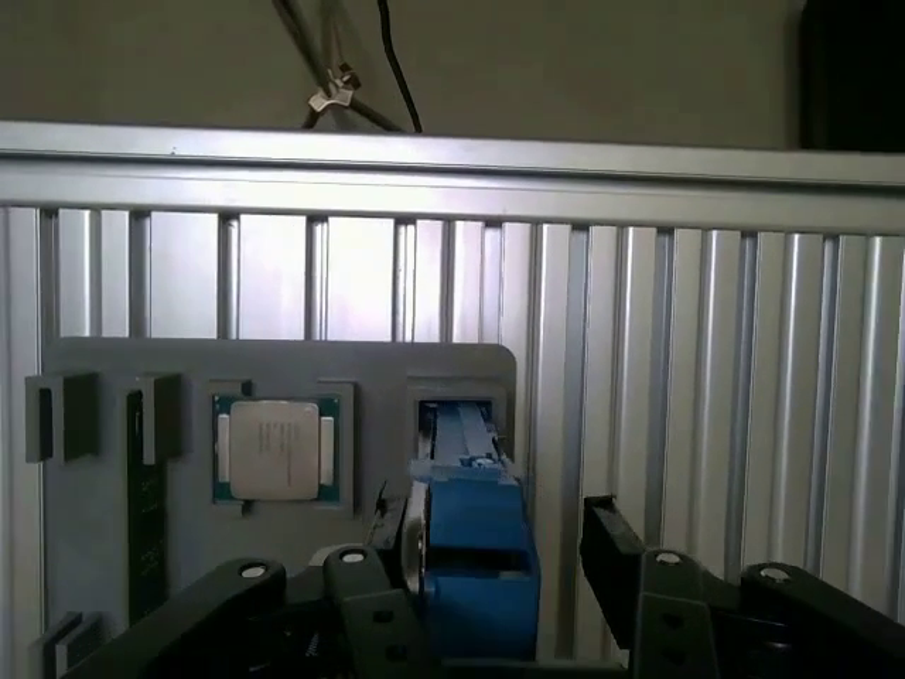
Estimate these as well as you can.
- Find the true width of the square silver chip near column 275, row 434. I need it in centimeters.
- 3.8 cm
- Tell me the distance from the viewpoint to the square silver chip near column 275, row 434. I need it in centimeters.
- 23.3 cm
